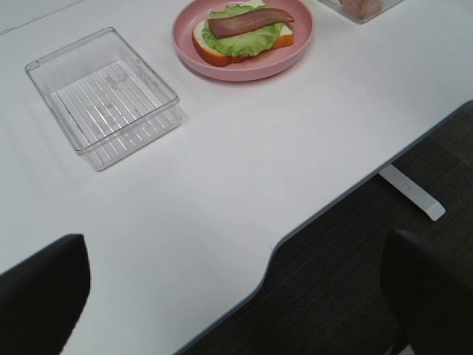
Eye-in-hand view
jaw alignment to the pink plate seen at (271, 62) ... right by 5.9 cm, then up by 1.9 cm
estimated depth of the pink plate seen at (271, 62) ... 52.5 cm
